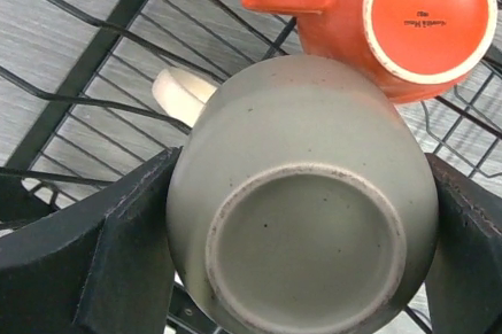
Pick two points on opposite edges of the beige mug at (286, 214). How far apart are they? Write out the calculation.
Real size ≈ 5.9 cm
Edges: (184, 283), (410, 132)
Apparent size = √((410 − 184)² + (283 − 132)²) = 272 px
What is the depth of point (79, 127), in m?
0.36
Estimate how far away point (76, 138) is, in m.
0.36
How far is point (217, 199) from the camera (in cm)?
9.6
